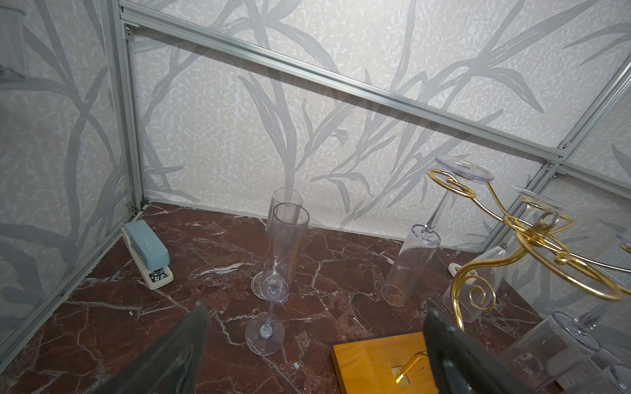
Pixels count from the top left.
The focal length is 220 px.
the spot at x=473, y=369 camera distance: 6.5 centimetres.
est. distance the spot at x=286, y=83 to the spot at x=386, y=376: 58.7 centimetres.
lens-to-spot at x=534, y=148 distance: 66.8 centimetres.
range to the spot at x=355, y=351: 38.7 centimetres.
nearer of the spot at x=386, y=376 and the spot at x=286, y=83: The spot at x=386, y=376.
